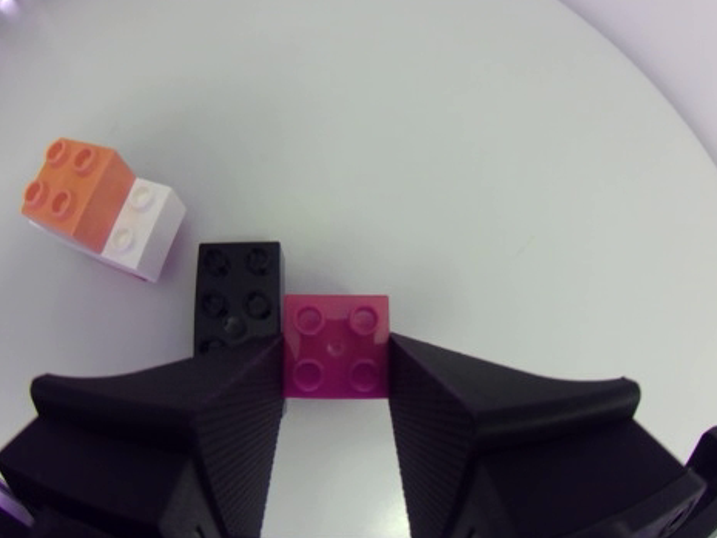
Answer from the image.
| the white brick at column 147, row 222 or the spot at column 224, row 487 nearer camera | The spot at column 224, row 487 |
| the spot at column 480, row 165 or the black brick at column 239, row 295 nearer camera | The black brick at column 239, row 295 |
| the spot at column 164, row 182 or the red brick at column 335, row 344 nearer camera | The red brick at column 335, row 344 |
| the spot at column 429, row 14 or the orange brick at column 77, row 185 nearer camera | The orange brick at column 77, row 185 |
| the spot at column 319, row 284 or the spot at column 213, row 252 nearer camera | The spot at column 213, row 252 |
